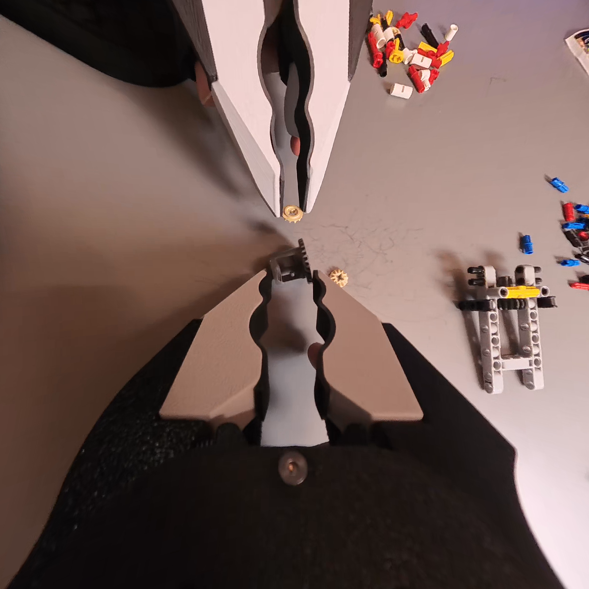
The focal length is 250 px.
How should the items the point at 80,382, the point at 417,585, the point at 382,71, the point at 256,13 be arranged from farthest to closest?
the point at 382,71 > the point at 80,382 > the point at 256,13 > the point at 417,585

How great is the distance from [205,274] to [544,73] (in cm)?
37.6

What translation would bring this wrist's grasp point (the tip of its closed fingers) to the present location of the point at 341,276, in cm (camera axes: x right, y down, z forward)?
(3.2, 0.2, 1.6)

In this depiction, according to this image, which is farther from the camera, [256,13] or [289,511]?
[256,13]

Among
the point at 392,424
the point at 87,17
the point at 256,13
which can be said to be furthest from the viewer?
the point at 87,17

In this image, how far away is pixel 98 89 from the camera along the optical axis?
17.1 cm

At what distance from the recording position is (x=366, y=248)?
7.06 inches

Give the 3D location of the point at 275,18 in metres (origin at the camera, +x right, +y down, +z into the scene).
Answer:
(-0.010, -0.137, 0.123)

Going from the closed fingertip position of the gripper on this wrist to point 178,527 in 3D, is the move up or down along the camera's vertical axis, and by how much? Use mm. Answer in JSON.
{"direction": "down", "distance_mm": 54}

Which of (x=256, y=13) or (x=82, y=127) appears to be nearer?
(x=256, y=13)

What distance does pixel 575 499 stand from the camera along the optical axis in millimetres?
166

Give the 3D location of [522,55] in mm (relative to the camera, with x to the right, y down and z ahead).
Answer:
(225, -235, 244)

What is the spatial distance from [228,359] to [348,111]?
0.217 metres

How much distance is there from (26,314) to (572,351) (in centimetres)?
36.7

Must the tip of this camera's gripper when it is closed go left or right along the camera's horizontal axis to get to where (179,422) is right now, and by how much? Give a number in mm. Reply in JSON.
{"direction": "left", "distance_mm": 29}

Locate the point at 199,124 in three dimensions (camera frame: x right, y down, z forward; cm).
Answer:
(-6.8, -12.2, 17.8)

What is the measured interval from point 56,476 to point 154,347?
76 mm

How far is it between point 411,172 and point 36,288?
0.265 metres

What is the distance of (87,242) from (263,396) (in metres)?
0.155

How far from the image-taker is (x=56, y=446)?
13.0 centimetres

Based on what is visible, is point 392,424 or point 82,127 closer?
point 392,424

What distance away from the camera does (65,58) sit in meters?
0.172

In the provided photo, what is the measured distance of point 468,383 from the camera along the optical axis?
0.171 m

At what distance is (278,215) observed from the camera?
0.142 meters

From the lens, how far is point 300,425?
150 mm

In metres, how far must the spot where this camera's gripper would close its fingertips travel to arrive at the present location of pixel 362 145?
0.124

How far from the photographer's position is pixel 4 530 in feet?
0.394
